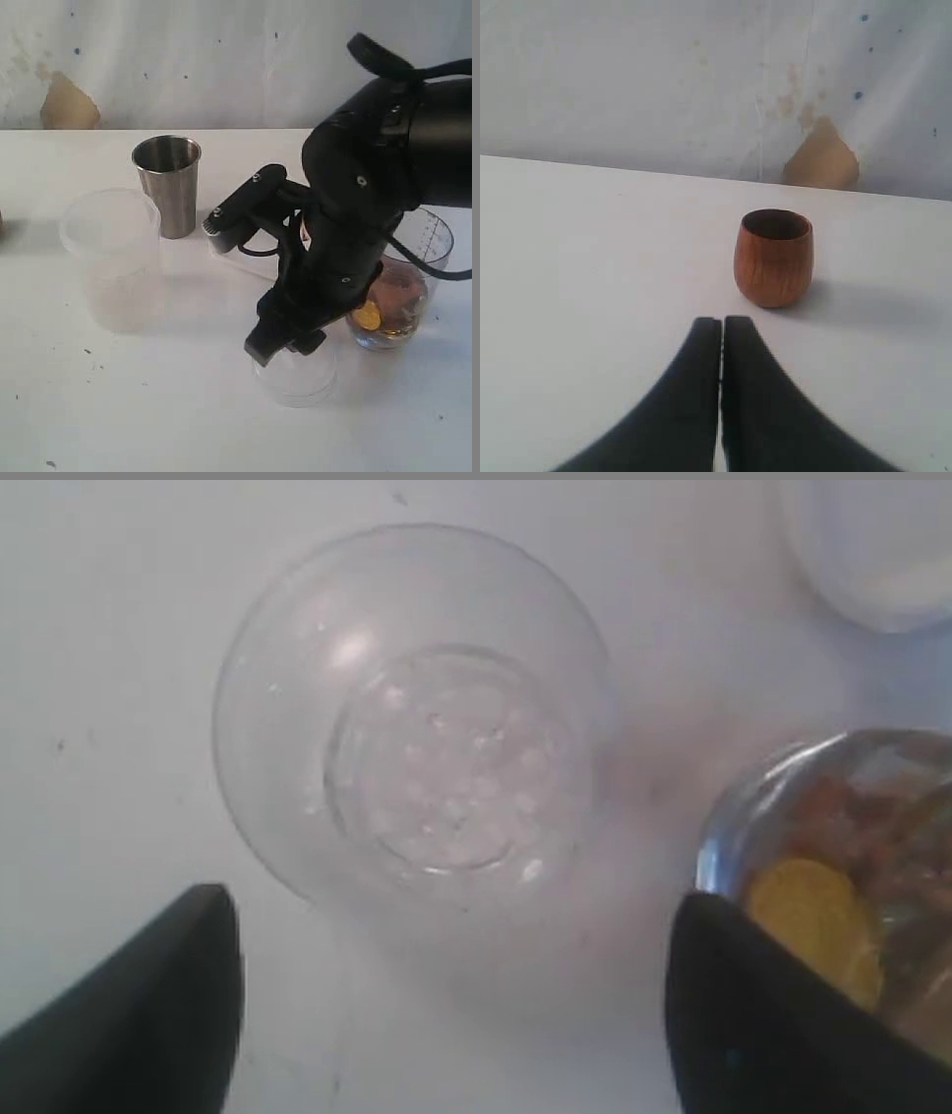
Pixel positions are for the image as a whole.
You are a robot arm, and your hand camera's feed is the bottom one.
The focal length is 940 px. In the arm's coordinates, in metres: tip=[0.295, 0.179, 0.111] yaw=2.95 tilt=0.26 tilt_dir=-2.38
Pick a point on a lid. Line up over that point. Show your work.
Lid: at (420, 726)
Spot straight below the gripper: (378, 812)
Offset right in the picture ≈ 0.010 m
Offset up in the picture ≈ 0.020 m
Picture right, in the arm's axes = (cos(yaw), sin(yaw)) = (cos(2.95), sin(2.95)) = (-0.982, 0.190)
Picture up, in the arm's axes = (-sin(yaw), cos(yaw)) = (-0.190, -0.982)
Move = offset right × picture right + offset up × picture up = 0.010 × (-0.982, 0.190) + 0.020 × (-0.190, -0.982) = (-0.014, -0.018) m
New position = tip + move = (0.295, 0.179) + (-0.014, -0.018) = (0.281, 0.161) m
Distance to move = √((-0.014)² + (-0.018)²) = 0.023 m
Lined up before the move (within 0.02 m)? 0.023 ≥ 0.02, so no
